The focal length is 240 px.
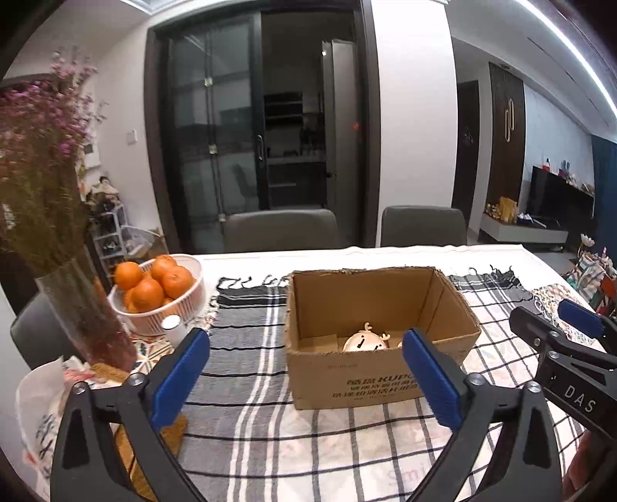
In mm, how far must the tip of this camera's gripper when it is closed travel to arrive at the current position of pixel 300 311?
247

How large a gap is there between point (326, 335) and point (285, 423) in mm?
172

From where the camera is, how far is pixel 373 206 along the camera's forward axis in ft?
4.90

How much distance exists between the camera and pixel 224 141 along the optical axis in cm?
136.2

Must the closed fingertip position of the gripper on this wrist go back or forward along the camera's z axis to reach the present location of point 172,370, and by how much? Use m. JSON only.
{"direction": "back", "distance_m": 0.055}

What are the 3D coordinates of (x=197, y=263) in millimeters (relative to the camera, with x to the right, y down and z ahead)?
(-270, 2, 548)

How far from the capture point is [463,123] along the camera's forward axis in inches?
90.18

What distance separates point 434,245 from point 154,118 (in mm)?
1821

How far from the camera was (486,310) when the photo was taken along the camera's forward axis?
43.3 cm

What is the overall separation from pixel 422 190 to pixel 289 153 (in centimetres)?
249.2

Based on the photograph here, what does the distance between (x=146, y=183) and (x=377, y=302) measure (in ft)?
5.63

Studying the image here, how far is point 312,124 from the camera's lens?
3.16 m

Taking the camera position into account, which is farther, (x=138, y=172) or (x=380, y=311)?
(x=138, y=172)

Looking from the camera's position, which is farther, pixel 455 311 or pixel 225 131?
pixel 225 131

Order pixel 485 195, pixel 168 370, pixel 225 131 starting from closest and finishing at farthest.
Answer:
1. pixel 168 370
2. pixel 225 131
3. pixel 485 195

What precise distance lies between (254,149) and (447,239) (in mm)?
1245

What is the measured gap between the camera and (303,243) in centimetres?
74.0

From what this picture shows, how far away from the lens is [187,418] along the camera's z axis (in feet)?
0.88

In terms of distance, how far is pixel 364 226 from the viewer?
1640mm

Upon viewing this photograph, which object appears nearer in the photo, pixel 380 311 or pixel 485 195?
pixel 380 311

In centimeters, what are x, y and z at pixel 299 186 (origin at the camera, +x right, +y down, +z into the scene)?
(-9.8, -110.4, 333.6)

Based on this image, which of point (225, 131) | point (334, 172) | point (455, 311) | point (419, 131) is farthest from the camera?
point (334, 172)

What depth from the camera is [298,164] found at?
3184 millimetres

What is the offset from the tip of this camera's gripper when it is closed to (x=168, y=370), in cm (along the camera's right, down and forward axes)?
(-5.4, 0.8, -5.6)

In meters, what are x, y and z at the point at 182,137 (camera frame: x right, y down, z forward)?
(-0.858, -0.869, 1.325)

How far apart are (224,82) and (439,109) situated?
1.42m

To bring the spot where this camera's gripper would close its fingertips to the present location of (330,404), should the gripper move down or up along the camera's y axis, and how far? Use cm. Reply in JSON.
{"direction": "down", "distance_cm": 15.8}
